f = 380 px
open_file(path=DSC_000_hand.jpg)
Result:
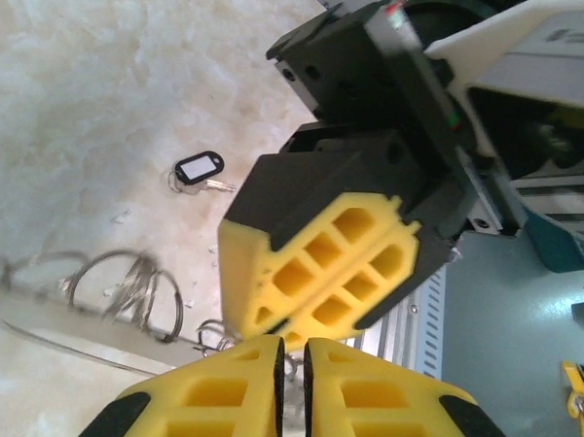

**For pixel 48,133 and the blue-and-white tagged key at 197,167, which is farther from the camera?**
The blue-and-white tagged key at 197,167

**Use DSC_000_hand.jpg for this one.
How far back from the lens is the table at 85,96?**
Approx. 28.8cm

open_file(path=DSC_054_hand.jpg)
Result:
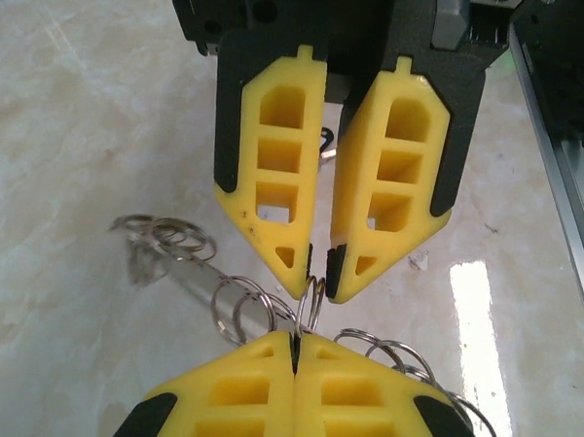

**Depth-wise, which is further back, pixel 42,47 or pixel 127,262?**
Pixel 42,47

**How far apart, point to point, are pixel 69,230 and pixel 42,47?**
Approx. 25.6cm

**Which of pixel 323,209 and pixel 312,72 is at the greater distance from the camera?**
Pixel 323,209

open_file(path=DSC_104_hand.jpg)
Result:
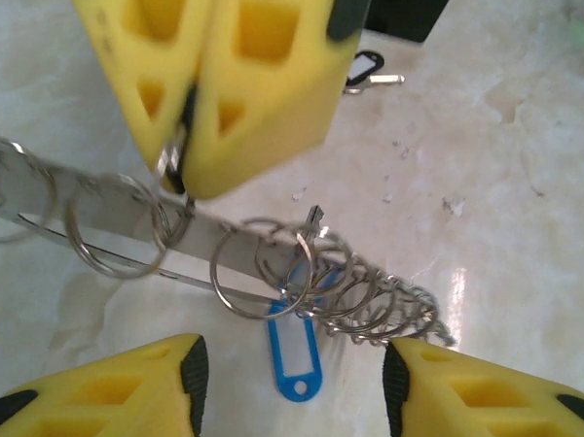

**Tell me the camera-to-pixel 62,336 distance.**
Approx. 18.2cm

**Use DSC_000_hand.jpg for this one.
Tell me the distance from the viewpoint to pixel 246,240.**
Approx. 11.1cm

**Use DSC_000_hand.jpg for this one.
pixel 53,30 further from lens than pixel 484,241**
No

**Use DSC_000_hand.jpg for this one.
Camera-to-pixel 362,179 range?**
Approx. 10.5cm

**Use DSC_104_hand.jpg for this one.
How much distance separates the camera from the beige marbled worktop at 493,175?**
Approx. 24.9cm

